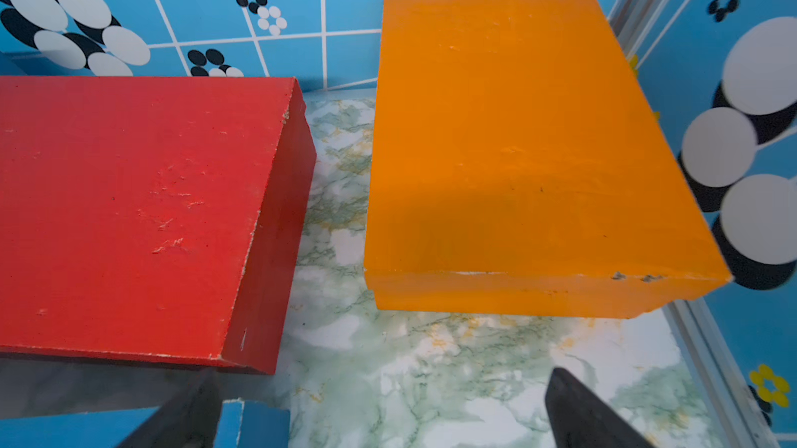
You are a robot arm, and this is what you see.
Which is closest to the pincers, the orange shoebox at (534, 212) or the red shoebox at (90, 225)?
Answer: the orange shoebox
